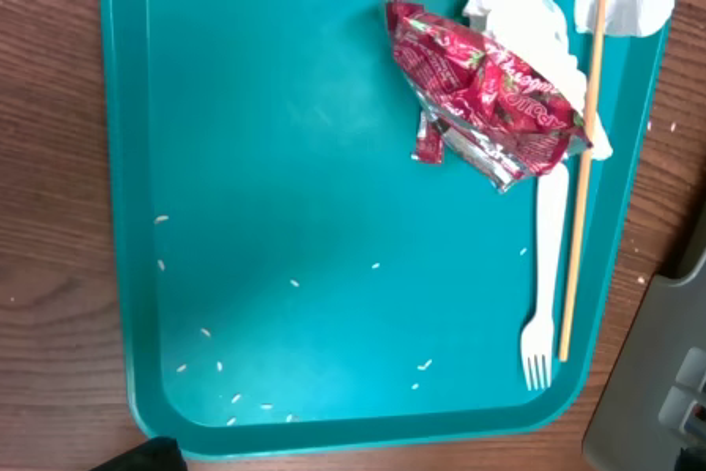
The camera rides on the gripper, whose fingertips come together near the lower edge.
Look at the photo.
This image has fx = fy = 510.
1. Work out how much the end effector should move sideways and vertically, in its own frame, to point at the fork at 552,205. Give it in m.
Shift 0.079 meters right and 0.028 meters down.
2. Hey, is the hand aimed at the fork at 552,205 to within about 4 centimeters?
No
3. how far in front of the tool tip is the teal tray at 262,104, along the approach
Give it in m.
Around 0.209 meters forward.
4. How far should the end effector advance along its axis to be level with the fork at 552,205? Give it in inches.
9.8 inches in the pointing direction.
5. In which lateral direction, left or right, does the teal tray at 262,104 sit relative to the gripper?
Looks like left.
